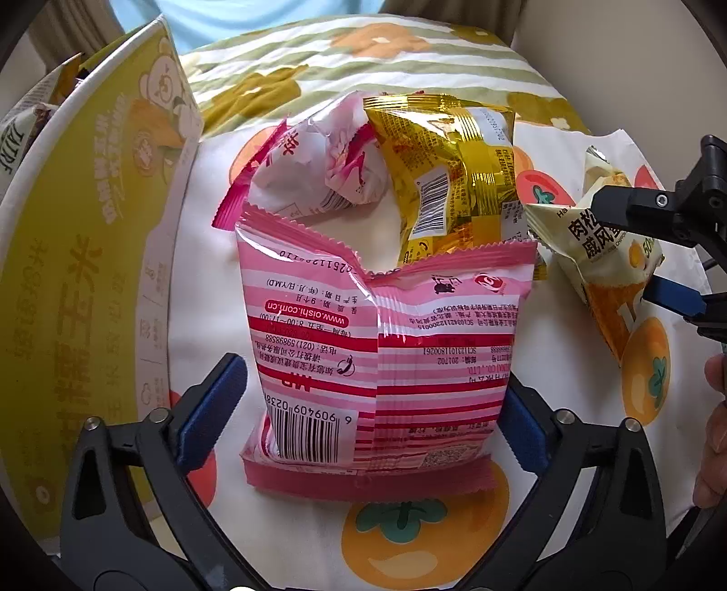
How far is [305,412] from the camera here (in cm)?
6.9

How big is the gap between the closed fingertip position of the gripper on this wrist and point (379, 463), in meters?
0.06

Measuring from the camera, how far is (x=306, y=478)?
93 millimetres

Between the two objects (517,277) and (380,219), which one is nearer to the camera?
(517,277)

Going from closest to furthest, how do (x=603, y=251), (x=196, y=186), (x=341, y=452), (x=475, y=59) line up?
(x=341, y=452) < (x=603, y=251) < (x=196, y=186) < (x=475, y=59)

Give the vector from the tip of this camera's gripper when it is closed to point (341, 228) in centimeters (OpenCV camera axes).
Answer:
(-1.2, -6.3, 2.0)

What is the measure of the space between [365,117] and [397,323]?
11.3 centimetres

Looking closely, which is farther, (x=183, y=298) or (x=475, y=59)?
(x=475, y=59)

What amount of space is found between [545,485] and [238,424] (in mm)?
130

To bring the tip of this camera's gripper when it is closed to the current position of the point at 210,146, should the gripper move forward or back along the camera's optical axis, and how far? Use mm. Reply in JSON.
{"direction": "forward", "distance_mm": 58}

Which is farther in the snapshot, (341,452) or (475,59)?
(475,59)

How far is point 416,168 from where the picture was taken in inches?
4.87

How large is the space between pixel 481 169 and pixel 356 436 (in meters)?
0.11

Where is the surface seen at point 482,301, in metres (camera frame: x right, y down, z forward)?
(0.036, 0.006, 0.079)

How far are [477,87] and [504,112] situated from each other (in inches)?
22.25

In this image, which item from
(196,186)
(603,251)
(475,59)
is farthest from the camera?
(475,59)

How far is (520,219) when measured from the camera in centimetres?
10.6

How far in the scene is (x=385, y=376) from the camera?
2.72 inches

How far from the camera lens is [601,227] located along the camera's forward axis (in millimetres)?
97

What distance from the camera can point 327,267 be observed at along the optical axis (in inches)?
3.14

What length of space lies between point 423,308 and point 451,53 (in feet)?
2.79

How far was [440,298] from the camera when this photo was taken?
8.1 cm

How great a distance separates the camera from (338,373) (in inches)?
2.74

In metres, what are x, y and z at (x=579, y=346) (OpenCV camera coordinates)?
(0.125, 0.038, 0.124)

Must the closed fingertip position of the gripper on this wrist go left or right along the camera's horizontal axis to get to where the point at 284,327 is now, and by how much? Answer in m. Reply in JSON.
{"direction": "left", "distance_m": 0.021}

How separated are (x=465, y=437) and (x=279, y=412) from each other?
57 millimetres

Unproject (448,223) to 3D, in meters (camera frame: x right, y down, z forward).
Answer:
(0.035, -0.024, 0.111)
